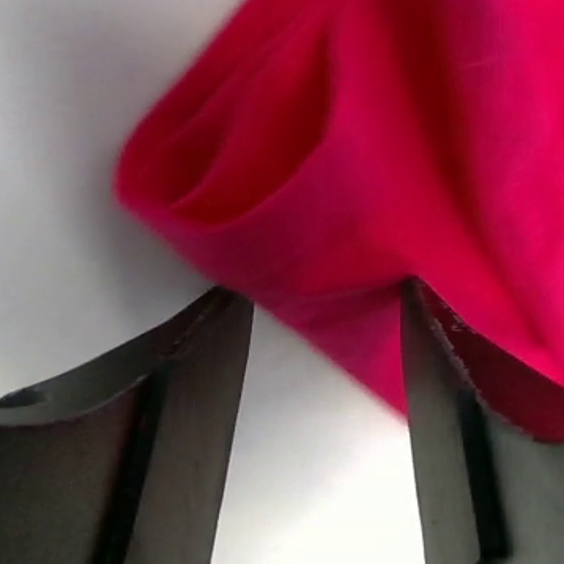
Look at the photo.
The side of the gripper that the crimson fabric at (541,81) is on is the right.
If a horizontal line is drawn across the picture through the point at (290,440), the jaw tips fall above it.
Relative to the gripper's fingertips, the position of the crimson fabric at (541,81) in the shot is higher.
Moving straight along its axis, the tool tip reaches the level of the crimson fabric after 1.7 in.
